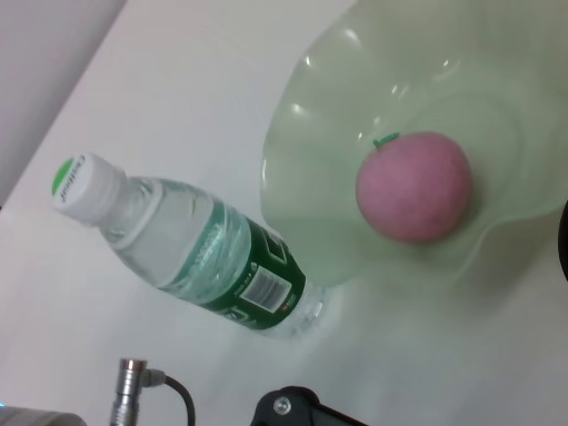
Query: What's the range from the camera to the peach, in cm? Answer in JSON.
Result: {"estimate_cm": 36}
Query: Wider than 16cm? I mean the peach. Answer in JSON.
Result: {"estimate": false}
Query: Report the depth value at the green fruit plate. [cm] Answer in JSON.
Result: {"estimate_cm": 41}
